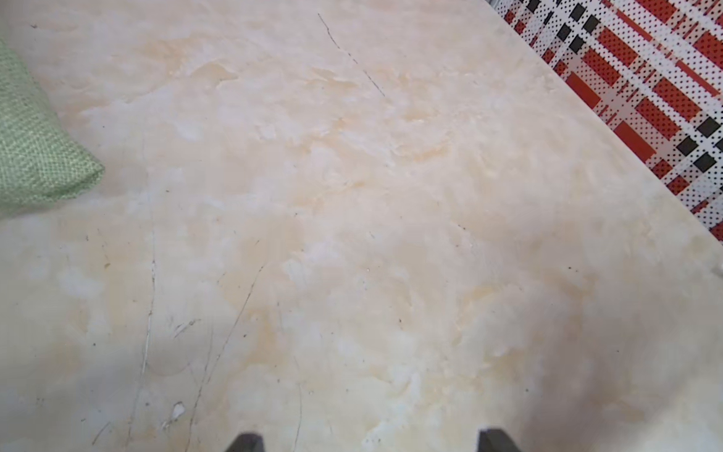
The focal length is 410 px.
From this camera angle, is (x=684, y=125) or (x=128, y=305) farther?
(x=684, y=125)

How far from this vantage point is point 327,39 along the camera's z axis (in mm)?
481

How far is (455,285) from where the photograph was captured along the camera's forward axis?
0.34 meters

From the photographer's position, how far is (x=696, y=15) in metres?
0.54

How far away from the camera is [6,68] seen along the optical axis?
18.8 cm

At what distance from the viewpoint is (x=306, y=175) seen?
0.35 metres

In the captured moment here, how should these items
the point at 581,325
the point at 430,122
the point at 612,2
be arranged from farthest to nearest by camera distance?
the point at 612,2
the point at 430,122
the point at 581,325

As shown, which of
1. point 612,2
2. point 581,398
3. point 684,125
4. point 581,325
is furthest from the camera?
point 612,2

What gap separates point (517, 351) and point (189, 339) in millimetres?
235

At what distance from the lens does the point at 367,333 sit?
28.9 cm

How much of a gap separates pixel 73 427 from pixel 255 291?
0.371 feet

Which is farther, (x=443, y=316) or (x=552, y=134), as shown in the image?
(x=552, y=134)

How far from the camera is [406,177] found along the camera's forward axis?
39.1 cm

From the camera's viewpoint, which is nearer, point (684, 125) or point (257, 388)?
point (257, 388)

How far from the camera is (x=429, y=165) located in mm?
413

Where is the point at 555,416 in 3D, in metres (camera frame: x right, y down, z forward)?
(0.140, 0.128, 0.299)

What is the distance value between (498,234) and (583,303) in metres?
0.09

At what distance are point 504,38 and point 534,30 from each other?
0.13m

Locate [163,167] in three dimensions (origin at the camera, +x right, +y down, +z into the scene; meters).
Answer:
(-0.146, -0.041, 0.311)

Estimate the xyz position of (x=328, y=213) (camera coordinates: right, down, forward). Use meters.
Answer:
(-0.026, -0.009, 0.337)

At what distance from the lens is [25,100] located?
0.606ft

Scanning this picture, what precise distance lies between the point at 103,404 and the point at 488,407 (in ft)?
0.76

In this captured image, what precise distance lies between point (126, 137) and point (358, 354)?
22.8 centimetres
